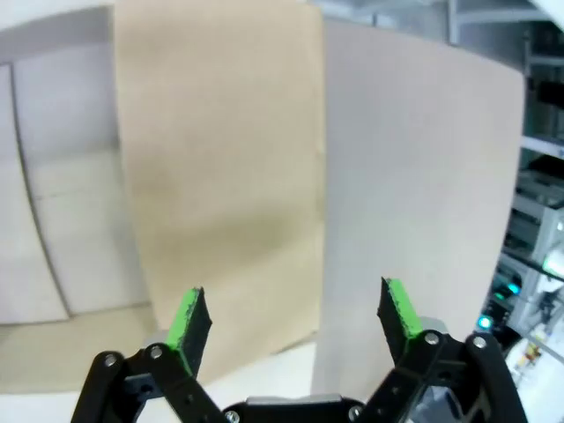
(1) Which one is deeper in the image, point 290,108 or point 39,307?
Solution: Point 39,307.
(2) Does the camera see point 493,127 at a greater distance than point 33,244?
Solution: Yes.
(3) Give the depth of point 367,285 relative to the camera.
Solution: Approx. 40.7 centimeters.
